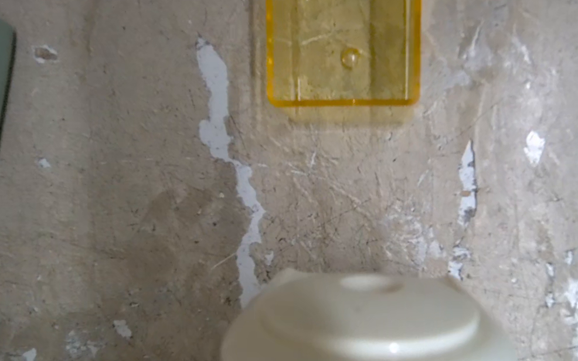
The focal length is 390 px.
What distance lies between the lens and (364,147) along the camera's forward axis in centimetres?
14.2

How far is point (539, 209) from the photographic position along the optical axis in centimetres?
12.4

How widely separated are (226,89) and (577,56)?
125mm

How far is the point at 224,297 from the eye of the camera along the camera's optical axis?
149 mm

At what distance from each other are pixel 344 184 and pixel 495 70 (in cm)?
6.5

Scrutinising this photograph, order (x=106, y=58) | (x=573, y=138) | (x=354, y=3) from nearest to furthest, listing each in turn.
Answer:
(x=573, y=138) < (x=354, y=3) < (x=106, y=58)

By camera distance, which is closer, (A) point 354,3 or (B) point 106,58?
(A) point 354,3

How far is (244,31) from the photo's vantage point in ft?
0.514

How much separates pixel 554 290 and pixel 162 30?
167 mm

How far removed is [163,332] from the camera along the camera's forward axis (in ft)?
0.505

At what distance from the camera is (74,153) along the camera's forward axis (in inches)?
6.64

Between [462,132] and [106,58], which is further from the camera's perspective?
[106,58]

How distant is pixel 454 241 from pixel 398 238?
0.065 feet

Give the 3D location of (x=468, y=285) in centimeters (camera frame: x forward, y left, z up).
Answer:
(12.8, -6.4, -3.5)

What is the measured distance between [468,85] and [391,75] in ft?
0.089

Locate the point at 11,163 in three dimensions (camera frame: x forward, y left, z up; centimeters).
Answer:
(17.5, 10.2, 0.4)

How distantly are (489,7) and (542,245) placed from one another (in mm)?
81

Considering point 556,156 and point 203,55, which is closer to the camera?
point 556,156

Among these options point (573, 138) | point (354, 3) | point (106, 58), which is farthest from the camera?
point (106, 58)

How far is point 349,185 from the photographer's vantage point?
5.58 inches

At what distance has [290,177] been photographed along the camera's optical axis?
147 millimetres

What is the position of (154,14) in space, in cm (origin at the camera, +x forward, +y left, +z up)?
(16.6, 4.6, 5.5)

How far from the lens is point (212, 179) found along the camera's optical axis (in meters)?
0.155
